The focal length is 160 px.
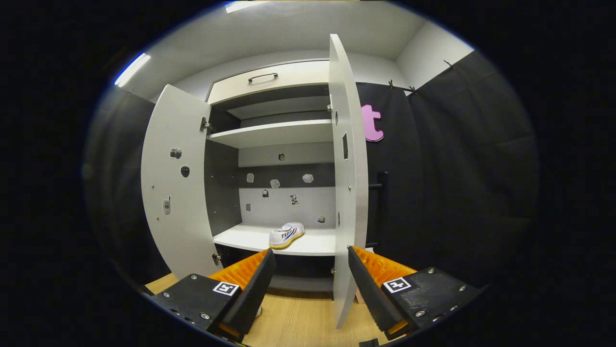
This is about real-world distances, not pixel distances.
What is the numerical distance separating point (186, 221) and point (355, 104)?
629 millimetres

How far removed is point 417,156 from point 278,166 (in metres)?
0.928

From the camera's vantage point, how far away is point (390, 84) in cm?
90.1

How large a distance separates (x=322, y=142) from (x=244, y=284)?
0.796m

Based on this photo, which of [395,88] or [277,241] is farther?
[395,88]

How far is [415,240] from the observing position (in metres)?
0.839

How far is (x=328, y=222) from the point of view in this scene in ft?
2.709

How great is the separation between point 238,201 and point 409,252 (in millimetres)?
1274

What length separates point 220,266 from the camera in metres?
0.522

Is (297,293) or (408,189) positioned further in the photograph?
(408,189)

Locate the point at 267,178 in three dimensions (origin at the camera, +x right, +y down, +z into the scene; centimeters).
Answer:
(-22.9, 0.6, 83.3)

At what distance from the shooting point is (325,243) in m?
0.575

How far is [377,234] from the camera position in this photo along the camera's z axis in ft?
2.865

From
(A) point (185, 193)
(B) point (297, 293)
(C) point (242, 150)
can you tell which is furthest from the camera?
(C) point (242, 150)

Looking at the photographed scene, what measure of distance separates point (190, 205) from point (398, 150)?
3.861ft

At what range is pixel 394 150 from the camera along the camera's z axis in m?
0.888

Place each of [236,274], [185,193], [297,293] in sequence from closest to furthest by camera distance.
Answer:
[236,274] → [185,193] → [297,293]

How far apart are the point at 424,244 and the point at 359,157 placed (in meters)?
1.128

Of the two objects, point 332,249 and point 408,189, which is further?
point 408,189

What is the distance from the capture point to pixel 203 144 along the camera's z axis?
52.4cm

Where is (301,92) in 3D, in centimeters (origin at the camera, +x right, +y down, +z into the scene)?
(-2.7, -39.7, 54.8)

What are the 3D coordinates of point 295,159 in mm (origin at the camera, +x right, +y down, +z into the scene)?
(-69, -110, 820)

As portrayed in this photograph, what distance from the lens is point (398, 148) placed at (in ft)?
2.901
